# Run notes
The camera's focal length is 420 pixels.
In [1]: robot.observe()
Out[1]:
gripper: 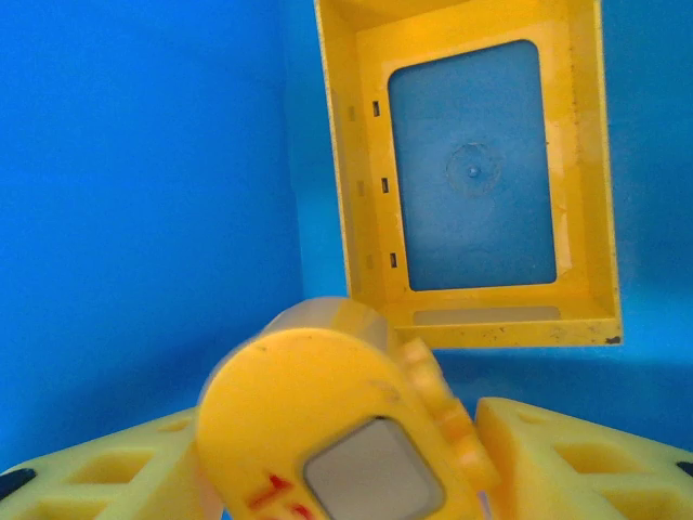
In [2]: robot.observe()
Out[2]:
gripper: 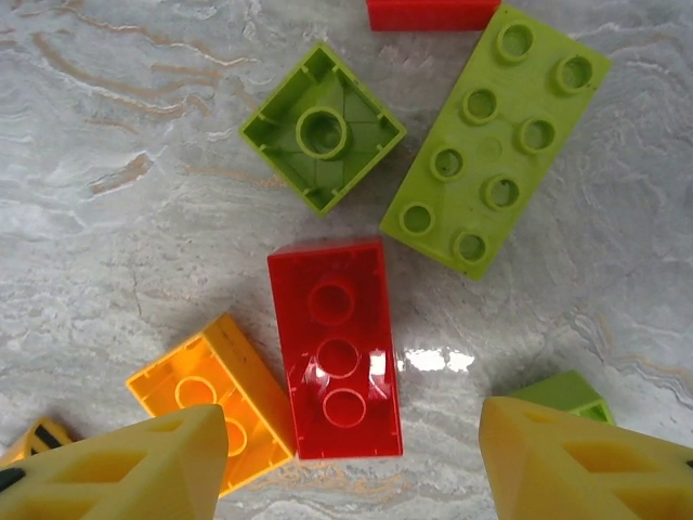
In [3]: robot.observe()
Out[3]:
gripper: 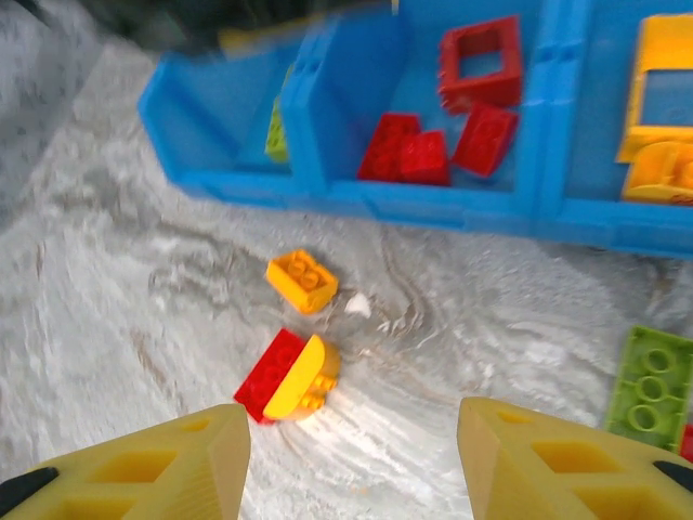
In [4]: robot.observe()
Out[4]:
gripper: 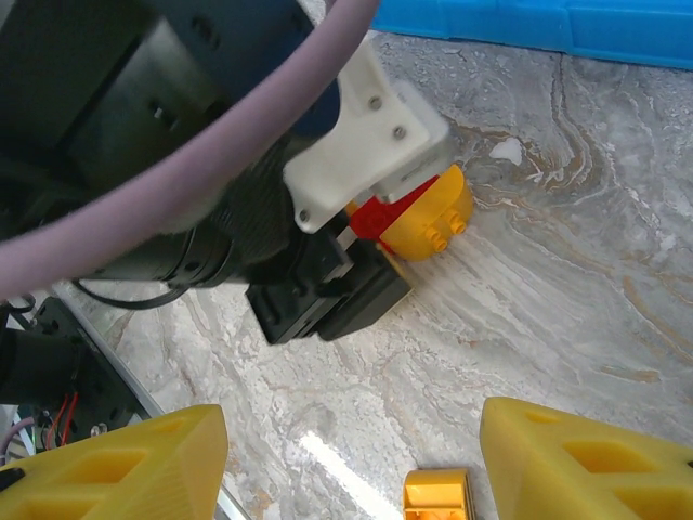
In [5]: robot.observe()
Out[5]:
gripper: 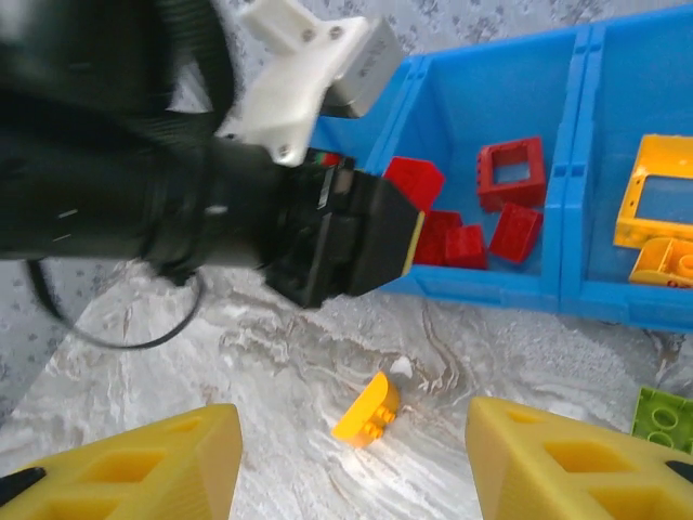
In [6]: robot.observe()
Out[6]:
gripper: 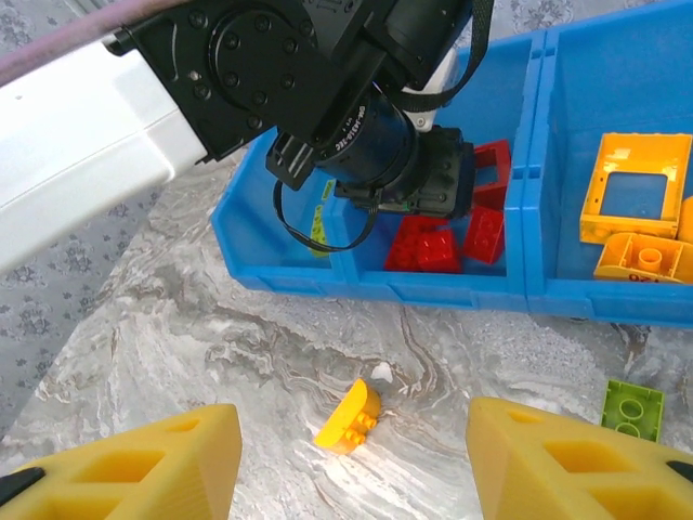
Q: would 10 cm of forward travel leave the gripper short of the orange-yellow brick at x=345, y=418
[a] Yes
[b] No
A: [a]
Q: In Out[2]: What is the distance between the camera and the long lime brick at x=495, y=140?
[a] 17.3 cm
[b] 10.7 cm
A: [b]
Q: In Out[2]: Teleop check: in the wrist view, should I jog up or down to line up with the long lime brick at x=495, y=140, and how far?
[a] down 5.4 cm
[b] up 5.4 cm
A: [b]
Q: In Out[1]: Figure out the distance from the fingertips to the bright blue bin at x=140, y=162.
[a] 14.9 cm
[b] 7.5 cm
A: [b]
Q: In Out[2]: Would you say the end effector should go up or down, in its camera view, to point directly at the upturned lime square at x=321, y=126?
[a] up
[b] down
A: [a]
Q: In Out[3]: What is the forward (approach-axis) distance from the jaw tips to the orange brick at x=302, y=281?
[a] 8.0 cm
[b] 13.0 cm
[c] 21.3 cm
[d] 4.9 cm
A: [c]
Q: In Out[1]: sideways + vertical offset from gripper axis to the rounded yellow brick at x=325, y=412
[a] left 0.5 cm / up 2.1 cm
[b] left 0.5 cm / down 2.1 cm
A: [a]
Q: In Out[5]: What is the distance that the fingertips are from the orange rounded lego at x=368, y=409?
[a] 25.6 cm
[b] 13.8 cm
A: [a]
